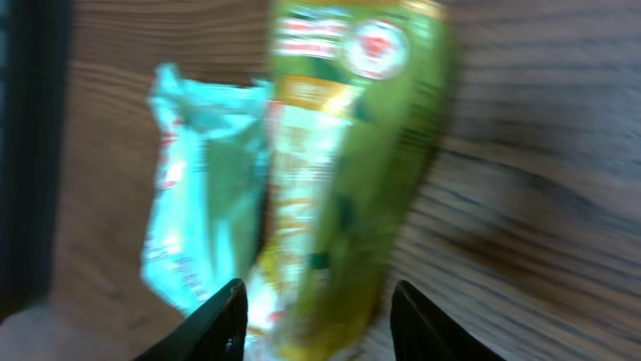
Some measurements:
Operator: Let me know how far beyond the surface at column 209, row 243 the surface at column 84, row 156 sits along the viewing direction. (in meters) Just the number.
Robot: 0.132
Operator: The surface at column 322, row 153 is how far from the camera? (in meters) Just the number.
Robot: 0.089
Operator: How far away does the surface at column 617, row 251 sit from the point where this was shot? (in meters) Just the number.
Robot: 0.092
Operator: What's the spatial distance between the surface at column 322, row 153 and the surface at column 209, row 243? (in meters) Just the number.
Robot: 0.077
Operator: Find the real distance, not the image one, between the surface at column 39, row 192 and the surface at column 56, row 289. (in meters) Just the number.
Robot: 0.097
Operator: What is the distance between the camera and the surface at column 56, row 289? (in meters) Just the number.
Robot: 0.312
